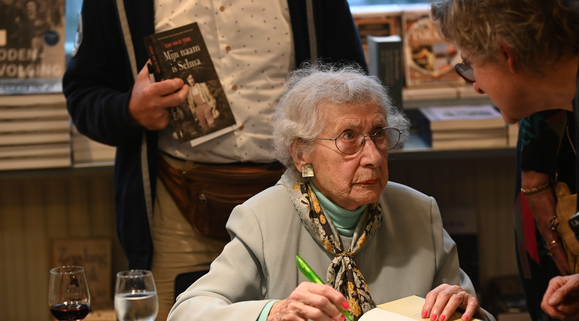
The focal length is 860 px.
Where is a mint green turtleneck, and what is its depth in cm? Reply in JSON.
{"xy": [339, 213], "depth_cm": 143.6}
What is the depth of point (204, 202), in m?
1.630
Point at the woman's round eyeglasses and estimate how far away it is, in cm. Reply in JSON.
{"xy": [359, 139], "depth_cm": 141.4}
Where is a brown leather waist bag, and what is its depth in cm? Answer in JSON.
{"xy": [215, 191], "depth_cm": 163.4}
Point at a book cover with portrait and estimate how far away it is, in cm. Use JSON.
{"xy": [200, 80], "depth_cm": 158.4}
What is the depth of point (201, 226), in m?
1.646
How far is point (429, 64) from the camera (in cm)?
227.3
